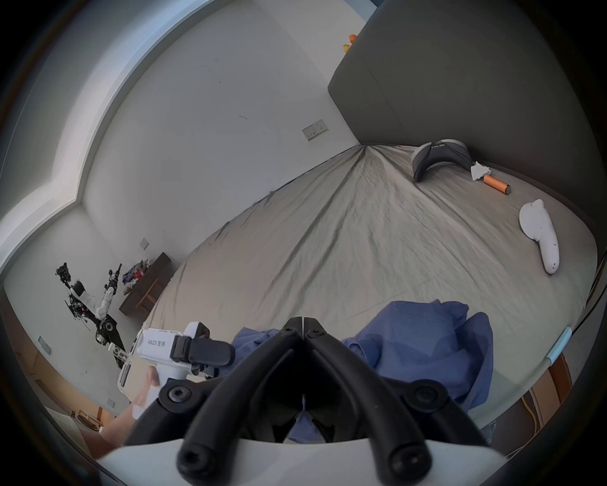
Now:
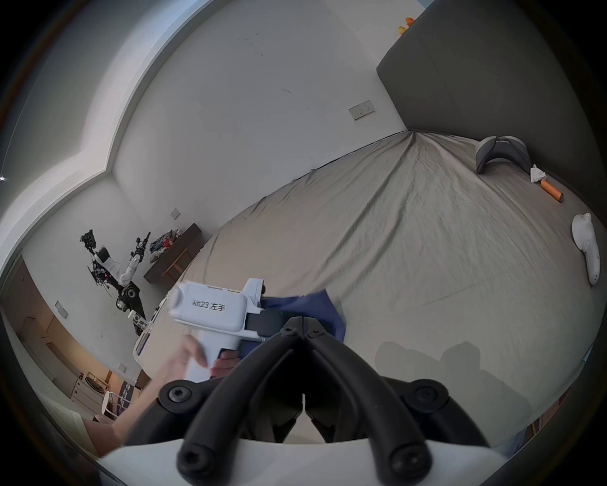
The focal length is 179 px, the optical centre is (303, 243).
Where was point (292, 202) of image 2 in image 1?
[250, 227]
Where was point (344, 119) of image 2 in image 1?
[298, 140]
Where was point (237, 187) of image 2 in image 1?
[201, 214]
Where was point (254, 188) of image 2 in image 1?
[217, 214]
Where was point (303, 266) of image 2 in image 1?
[253, 289]
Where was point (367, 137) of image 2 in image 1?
[321, 155]
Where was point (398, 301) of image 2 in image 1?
[326, 315]
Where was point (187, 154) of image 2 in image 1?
[152, 183]
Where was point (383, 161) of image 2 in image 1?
[332, 179]
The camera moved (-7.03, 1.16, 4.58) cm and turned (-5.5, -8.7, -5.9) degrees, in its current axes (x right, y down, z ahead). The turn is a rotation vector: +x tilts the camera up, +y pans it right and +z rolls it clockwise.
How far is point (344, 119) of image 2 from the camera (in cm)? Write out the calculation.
Match in image 1: (298, 140)
Lens distortion: too large to triangulate
Depth ≈ 107.8 cm
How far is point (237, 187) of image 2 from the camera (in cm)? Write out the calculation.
Match in image 1: (201, 214)
Lens distortion: too large to triangulate
Depth ≈ 153.0 cm
